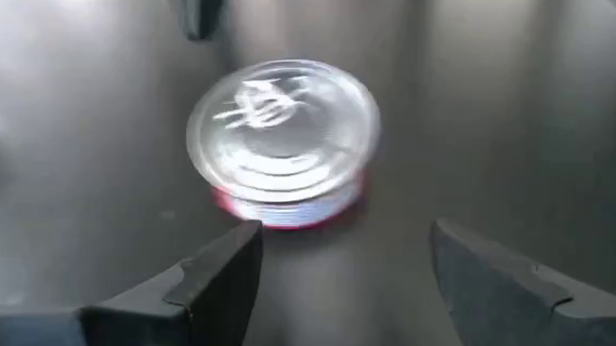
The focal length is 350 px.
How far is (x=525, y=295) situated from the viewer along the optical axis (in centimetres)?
6.3

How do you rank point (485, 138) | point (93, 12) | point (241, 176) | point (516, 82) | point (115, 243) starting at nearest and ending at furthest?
point (241, 176)
point (115, 243)
point (485, 138)
point (516, 82)
point (93, 12)

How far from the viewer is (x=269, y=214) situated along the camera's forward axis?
16.2 cm

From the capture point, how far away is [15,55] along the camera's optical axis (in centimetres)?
25.6

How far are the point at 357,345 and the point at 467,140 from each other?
0.126 m

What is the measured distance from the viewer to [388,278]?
0.513 ft

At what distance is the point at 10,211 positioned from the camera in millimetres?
186

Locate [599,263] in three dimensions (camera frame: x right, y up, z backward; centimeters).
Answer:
(13.4, -4.1, -15.5)

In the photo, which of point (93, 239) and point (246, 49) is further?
point (246, 49)

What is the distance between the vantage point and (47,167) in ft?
0.656

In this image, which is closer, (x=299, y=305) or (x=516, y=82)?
(x=299, y=305)

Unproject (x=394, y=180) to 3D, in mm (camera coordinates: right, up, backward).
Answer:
(46, -4, -184)

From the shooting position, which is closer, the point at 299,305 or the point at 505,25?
the point at 299,305

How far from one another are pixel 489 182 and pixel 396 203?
5.2 centimetres

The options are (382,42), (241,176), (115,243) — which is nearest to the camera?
(241,176)

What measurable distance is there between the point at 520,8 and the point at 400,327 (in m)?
0.257

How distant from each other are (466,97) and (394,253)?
4.50 inches

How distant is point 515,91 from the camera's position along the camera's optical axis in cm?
21.6

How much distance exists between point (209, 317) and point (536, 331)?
0.060 m

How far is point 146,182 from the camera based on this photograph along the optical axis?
7.52 inches

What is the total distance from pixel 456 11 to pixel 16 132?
0.309m

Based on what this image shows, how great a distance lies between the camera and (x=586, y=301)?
0.192 feet

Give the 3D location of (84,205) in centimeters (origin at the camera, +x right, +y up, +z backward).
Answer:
(-11.6, -1.7, -18.5)
